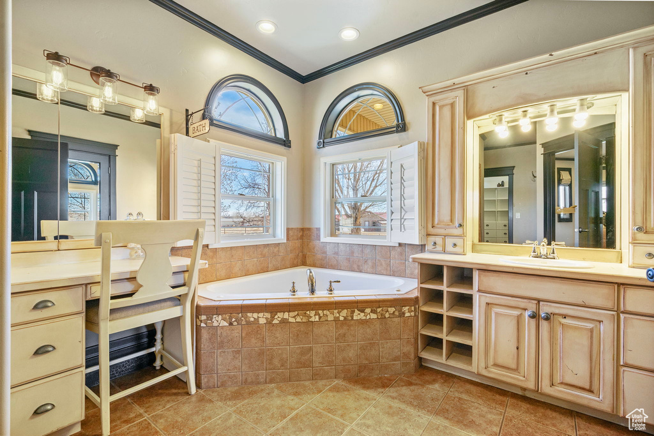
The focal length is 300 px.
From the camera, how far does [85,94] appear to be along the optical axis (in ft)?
6.55

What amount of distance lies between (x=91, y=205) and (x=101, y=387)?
3.66 ft

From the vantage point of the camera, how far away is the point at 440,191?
2.54m

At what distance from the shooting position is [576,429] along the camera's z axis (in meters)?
1.63

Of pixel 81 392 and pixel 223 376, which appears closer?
pixel 81 392

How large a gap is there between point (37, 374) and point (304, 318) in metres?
1.36

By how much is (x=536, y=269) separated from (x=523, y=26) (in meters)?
1.89

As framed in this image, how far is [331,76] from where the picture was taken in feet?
11.1

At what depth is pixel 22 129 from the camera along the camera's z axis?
175cm

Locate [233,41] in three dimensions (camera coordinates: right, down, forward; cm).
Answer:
(-88, -167, 286)

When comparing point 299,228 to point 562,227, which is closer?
point 562,227

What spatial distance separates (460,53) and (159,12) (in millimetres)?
2476

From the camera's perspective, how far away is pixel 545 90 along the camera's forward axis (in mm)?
2119

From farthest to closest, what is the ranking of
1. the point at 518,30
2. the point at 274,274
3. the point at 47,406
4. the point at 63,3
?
the point at 274,274
the point at 518,30
the point at 63,3
the point at 47,406

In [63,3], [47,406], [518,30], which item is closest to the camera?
[47,406]

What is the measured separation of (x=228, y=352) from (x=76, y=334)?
84 cm

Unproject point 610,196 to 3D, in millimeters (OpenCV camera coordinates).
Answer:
(1913, -142, 2041)

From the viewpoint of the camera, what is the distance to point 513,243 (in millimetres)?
2379

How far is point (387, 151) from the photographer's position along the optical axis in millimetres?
2939

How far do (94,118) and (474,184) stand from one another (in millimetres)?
2866

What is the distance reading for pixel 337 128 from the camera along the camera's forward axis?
3484mm

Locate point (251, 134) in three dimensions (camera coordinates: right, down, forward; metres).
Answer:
(-0.76, -0.85, 3.05)

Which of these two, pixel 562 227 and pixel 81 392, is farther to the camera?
pixel 562 227
